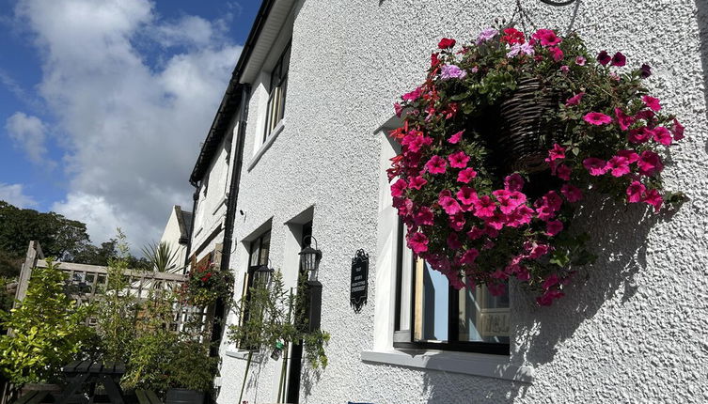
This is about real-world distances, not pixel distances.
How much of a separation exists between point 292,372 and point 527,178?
4372mm

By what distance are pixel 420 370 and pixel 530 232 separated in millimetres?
1431

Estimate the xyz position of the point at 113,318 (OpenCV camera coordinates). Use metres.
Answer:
(-3.71, 1.79, 8.36)

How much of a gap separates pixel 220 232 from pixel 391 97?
289 inches

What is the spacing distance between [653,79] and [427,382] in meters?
1.94

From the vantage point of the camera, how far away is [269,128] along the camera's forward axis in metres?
8.87

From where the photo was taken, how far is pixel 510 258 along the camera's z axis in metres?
2.13

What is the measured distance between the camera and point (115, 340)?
26.7 ft

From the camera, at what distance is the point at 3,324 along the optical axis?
6.90m

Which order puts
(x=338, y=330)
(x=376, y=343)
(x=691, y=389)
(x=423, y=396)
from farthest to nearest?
1. (x=338, y=330)
2. (x=376, y=343)
3. (x=423, y=396)
4. (x=691, y=389)

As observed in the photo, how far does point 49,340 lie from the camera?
6.98 metres

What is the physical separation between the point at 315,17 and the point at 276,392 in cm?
439

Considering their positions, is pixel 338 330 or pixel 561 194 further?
pixel 338 330

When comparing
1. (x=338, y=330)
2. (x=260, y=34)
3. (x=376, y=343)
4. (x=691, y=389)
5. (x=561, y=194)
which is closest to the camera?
(x=691, y=389)

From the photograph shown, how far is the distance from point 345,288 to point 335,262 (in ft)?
1.26

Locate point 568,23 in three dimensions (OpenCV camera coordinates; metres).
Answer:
(1.02, -0.85, 2.59)

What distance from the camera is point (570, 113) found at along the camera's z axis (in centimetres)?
189

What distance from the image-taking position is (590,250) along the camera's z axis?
2.21m

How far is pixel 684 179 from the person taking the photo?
193cm

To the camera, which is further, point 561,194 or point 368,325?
point 368,325

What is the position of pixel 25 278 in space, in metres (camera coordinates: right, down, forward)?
(-4.83, 1.13, 7.99)

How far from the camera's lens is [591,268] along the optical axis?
7.20ft

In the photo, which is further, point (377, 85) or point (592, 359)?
point (377, 85)
